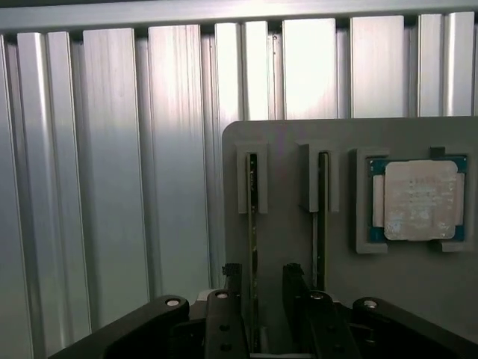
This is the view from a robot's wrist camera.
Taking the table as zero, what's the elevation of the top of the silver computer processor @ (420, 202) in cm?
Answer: 2.4 cm
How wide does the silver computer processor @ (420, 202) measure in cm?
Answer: 3.9 cm
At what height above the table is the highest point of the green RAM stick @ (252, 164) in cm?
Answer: 3.3 cm
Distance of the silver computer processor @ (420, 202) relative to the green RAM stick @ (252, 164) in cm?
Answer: 9.3 cm
